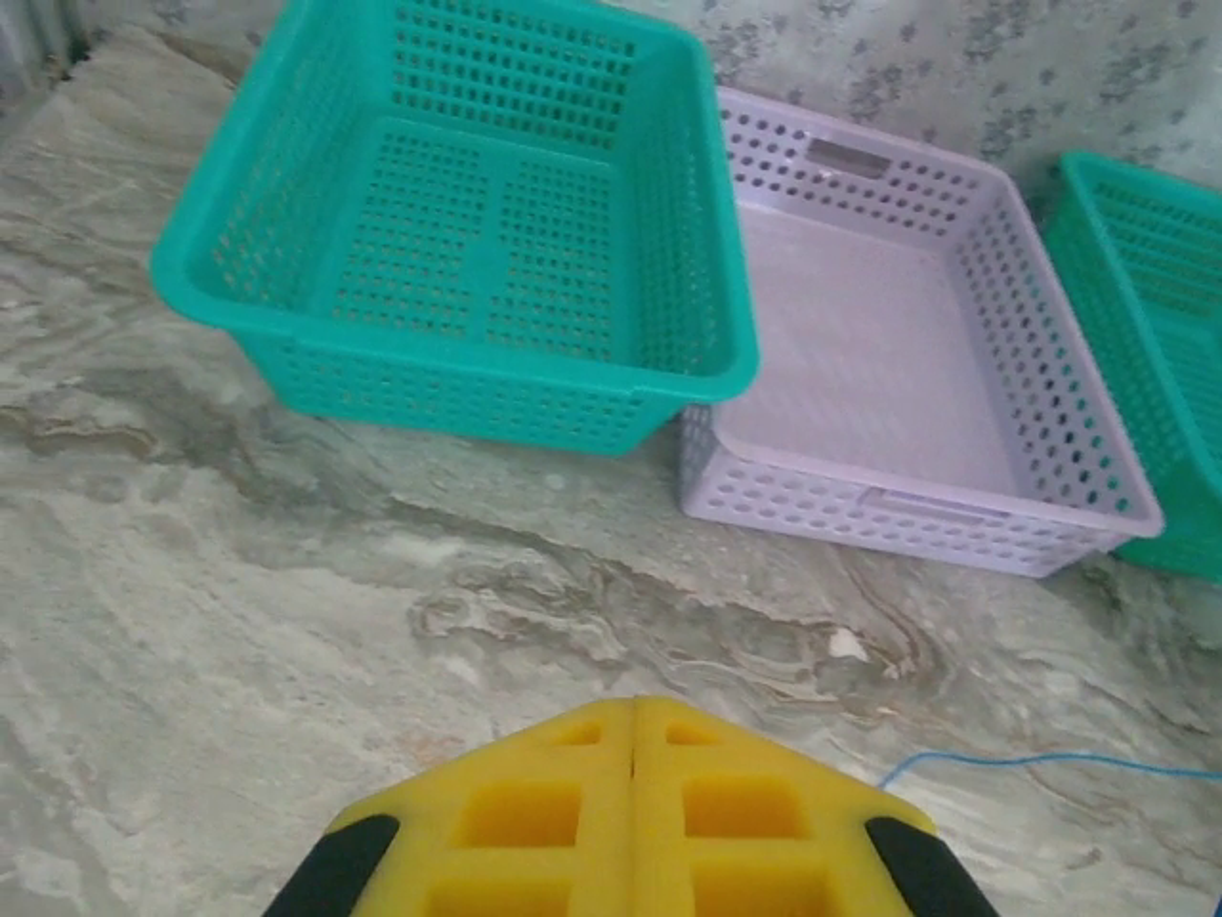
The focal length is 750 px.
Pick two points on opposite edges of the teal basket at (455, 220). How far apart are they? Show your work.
True size ≈ 26.0 cm
Edges: (196, 174), (741, 247)
Size in the image = √((741 − 196)² + (247 − 174)²) = 550 px
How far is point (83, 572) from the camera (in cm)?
32.4
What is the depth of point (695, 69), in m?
0.496
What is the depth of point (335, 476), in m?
0.380
